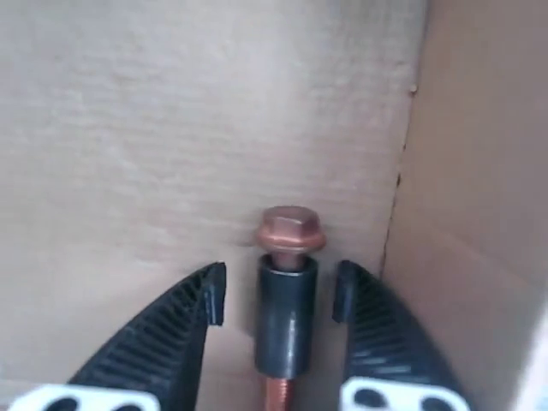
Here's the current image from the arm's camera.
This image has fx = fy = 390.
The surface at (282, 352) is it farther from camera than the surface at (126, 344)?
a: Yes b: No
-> a: Yes
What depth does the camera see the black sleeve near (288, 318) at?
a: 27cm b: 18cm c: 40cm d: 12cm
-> d: 12cm
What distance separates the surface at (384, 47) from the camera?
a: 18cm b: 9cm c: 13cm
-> c: 13cm
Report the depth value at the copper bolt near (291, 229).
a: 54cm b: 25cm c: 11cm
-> c: 11cm
